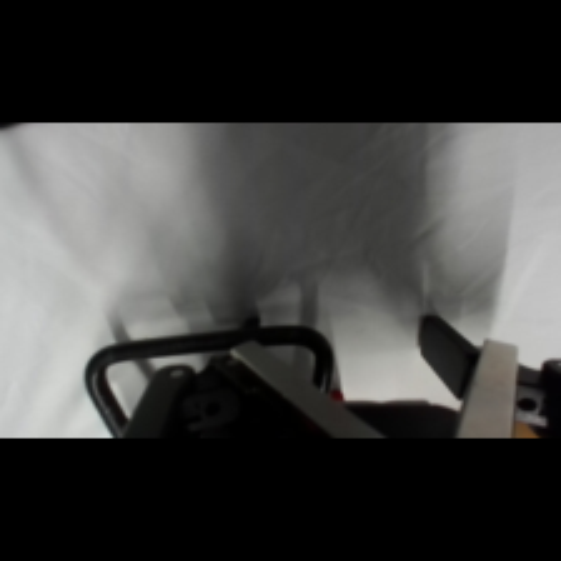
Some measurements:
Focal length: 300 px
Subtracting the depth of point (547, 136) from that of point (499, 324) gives 1.5 inches.
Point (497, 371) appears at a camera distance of 3.6 inches.
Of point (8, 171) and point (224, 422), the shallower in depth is point (224, 422).
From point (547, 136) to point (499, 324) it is 3.4 inches.
